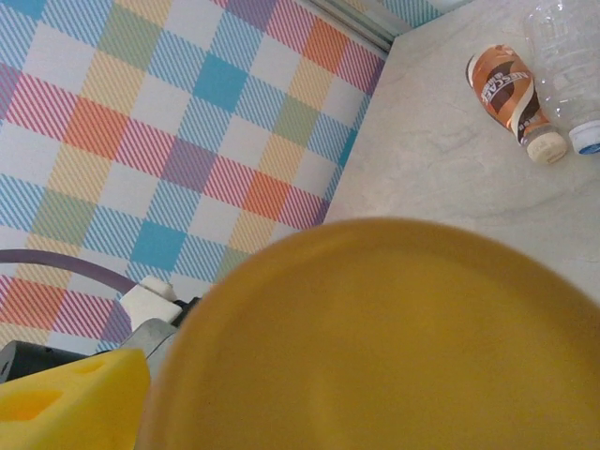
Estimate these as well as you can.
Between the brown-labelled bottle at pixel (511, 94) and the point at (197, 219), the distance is 22.9in.
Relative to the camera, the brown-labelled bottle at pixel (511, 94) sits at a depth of 15.8in.
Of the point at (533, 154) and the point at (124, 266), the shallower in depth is the point at (533, 154).
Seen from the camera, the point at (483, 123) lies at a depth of 19.2in.
